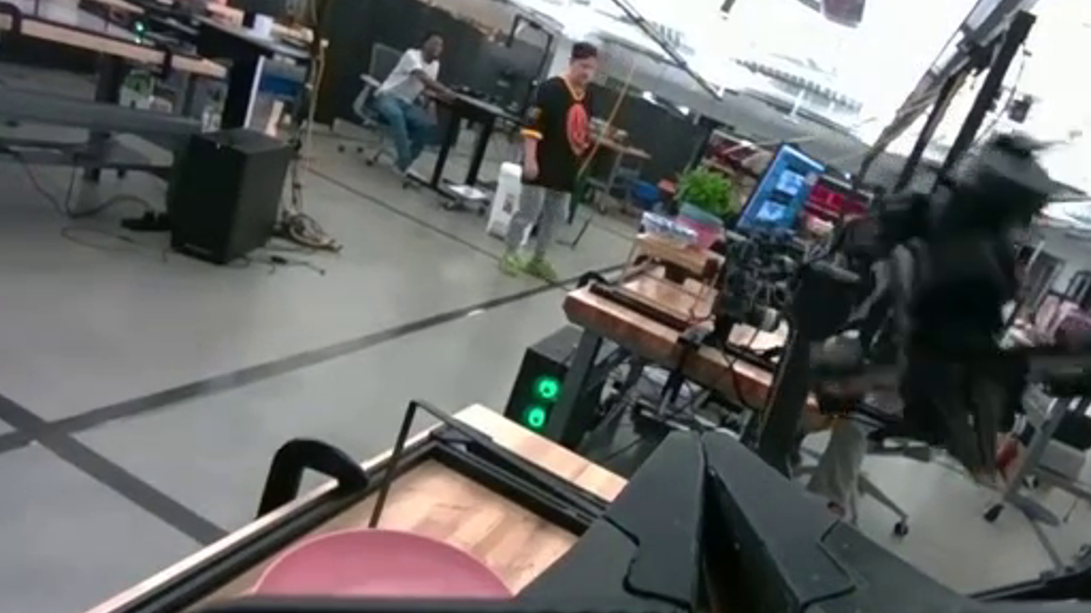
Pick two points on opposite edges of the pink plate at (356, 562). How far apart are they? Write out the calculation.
Real size: about 16.4 cm
Edges: (271, 564), (482, 564)
Size in the image = 482 - 271 = 211 px
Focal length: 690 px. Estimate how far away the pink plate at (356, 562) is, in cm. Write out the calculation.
Distance = focal length * real size / size in the image = 690 * 16.4 / 211 = 53.6 cm
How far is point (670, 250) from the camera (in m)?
2.286
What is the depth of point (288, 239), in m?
4.094
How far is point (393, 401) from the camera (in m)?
2.780
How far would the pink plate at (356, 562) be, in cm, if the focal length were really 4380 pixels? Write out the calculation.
Distance = focal length * real size / size in the image = 4380 * 16.4 / 211 = 340.4 cm
